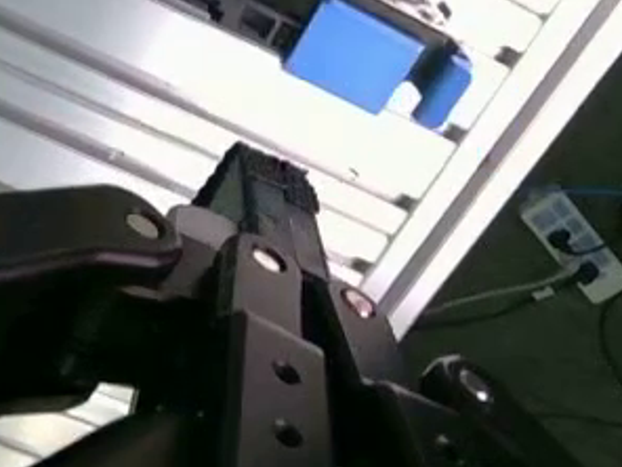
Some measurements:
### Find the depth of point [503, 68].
Approximately 36.8 centimetres.

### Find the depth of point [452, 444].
Approximately 10.0 centimetres.

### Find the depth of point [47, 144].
Approximately 37.0 centimetres.

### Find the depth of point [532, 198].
Approximately 134.3 centimetres.

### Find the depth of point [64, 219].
Approximately 10.4 centimetres.

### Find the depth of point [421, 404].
Approximately 10.6 centimetres.

